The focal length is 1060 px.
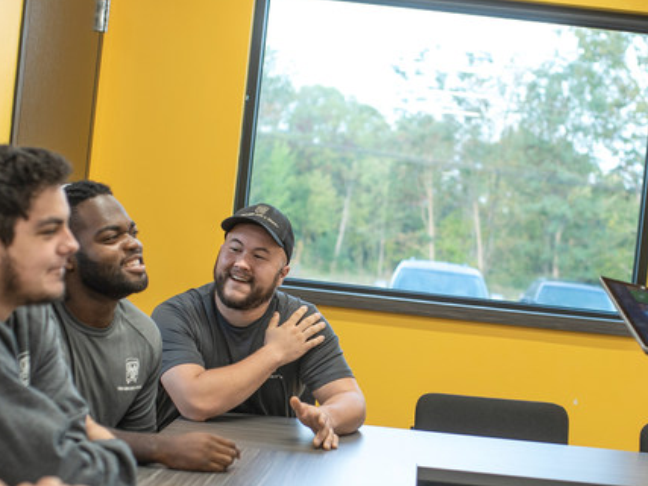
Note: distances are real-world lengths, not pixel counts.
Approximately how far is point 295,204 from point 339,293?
0.46 m

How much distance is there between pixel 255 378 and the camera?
2.83m

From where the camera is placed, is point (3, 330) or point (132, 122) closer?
point (3, 330)

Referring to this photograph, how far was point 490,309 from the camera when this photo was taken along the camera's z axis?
461 centimetres

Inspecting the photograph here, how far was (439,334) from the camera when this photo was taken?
459cm

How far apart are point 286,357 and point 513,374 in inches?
75.9

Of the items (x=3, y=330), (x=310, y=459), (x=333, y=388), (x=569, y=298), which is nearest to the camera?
(x=3, y=330)

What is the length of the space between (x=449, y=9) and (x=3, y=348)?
10.9ft

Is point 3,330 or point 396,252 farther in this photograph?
point 396,252

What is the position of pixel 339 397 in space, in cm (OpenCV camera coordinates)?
(4, 43, 295)

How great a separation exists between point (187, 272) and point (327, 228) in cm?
64

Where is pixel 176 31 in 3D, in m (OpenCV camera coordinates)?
(-0.64, -0.92, 4.70)

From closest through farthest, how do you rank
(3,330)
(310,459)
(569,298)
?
(3,330), (310,459), (569,298)

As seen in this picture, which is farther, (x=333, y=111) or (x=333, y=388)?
(x=333, y=111)

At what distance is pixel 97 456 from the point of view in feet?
6.14

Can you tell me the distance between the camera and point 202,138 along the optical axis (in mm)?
4687

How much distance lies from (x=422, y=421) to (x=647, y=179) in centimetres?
175

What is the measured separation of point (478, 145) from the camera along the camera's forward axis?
15.5 ft

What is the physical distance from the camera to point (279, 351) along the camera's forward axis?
287 cm

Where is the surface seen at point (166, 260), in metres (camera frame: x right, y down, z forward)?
(-0.69, 0.08, 4.68)

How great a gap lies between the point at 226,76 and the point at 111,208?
2.07 meters

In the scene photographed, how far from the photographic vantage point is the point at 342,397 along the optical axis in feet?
9.65

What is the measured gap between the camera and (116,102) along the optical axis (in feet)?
15.5
